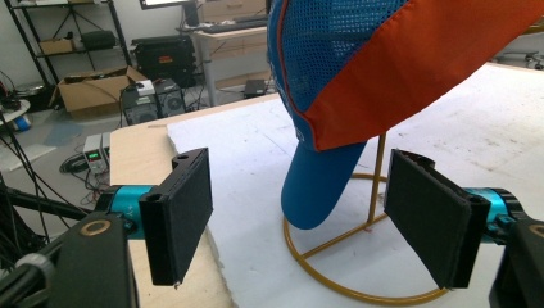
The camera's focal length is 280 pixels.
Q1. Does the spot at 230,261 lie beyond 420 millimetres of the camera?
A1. no

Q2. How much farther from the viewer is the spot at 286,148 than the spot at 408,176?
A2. About 313 millimetres.

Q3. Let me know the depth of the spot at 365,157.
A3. Estimated at 370 millimetres.

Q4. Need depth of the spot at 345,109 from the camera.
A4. 144 millimetres, roughly.

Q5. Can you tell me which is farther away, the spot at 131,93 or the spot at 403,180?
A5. the spot at 131,93

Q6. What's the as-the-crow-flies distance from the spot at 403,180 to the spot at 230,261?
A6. Around 189 millimetres, point to point.

